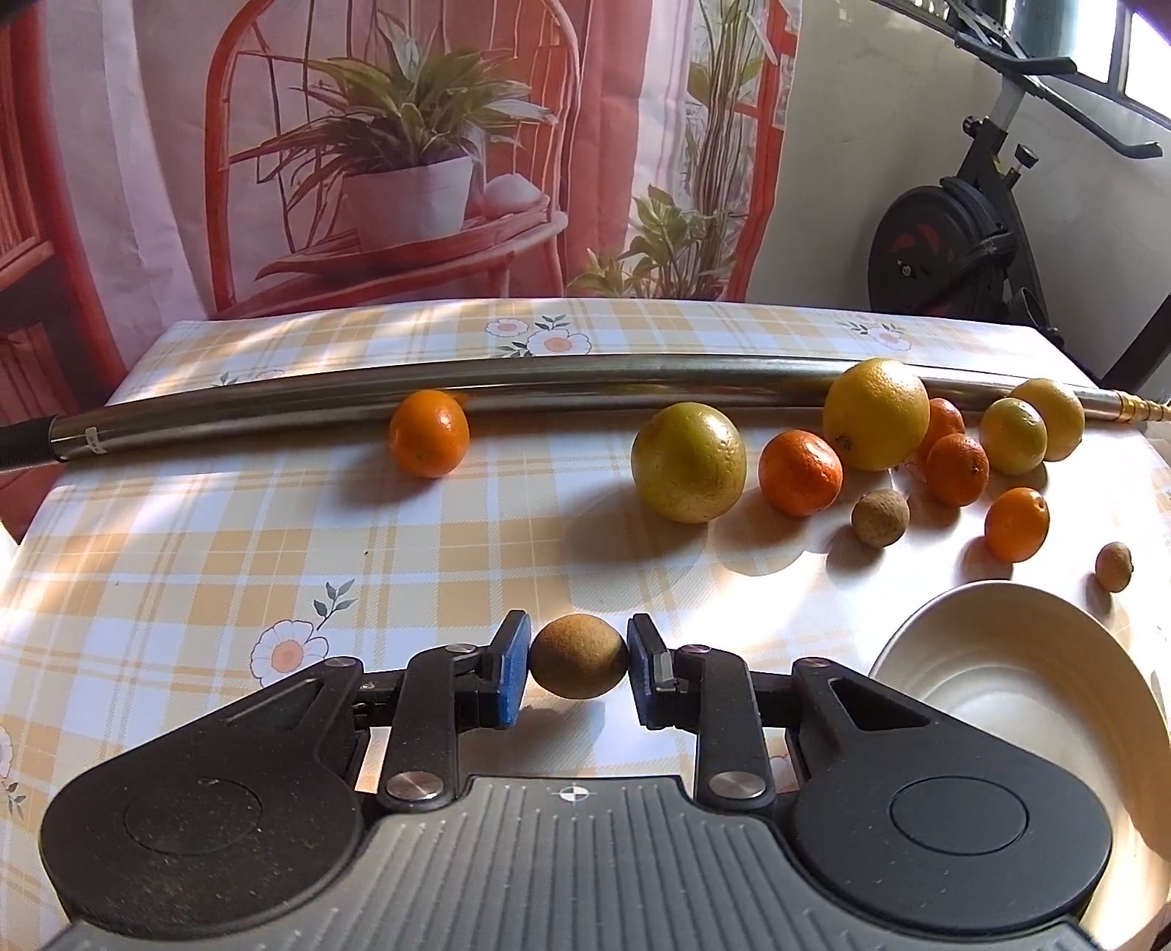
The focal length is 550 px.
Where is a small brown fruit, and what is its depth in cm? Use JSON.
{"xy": [579, 655], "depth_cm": 13.7}
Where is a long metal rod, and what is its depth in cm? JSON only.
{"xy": [604, 381], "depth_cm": 26.1}
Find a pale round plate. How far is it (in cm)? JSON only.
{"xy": [1002, 655], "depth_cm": 16.7}
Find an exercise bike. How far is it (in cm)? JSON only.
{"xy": [949, 252], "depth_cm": 93.3}
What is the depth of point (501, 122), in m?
0.48
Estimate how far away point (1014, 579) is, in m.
0.21
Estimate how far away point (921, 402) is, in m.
0.23
